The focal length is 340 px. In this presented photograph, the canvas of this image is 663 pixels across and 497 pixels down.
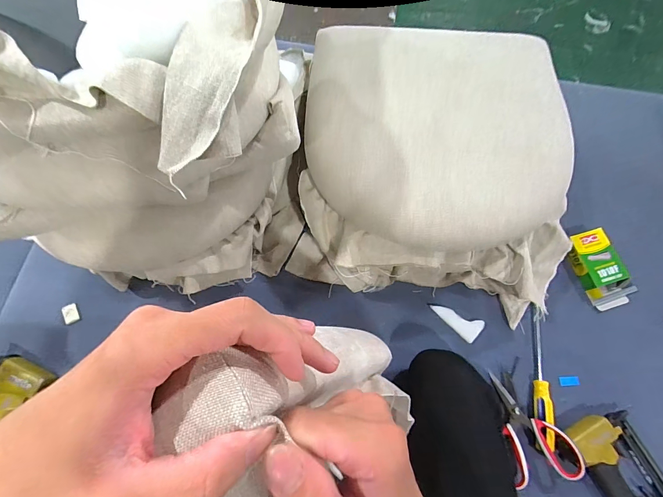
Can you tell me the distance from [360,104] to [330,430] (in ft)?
1.686

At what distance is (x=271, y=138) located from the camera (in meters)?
0.462

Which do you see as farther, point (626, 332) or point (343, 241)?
point (626, 332)

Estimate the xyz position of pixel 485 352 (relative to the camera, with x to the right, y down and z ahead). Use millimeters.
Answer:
(291, 198, 636)

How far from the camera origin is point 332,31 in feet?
2.108

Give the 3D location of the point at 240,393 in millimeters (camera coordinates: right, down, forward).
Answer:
(-38, 61, 140)

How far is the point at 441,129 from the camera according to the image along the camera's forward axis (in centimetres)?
53.1

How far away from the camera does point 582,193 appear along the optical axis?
80.1 cm

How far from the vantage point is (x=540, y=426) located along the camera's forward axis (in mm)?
567

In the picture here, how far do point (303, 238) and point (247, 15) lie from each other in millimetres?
431

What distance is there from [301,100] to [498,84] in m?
0.356

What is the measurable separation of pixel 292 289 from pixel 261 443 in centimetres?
54.1

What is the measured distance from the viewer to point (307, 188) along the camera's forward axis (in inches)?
22.84

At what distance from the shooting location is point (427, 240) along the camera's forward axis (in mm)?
488

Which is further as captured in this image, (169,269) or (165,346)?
(169,269)

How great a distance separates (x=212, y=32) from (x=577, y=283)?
75.4cm

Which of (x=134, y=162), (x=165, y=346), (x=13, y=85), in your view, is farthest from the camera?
(x=134, y=162)

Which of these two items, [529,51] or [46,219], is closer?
[46,219]

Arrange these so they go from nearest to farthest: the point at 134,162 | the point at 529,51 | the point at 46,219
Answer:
the point at 134,162 < the point at 46,219 < the point at 529,51

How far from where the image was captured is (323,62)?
61.2 centimetres

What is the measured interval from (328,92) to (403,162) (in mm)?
187

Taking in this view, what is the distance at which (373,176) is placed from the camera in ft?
1.647

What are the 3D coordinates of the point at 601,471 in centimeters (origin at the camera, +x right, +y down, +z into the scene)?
(44.5, 36.8, 55.3)
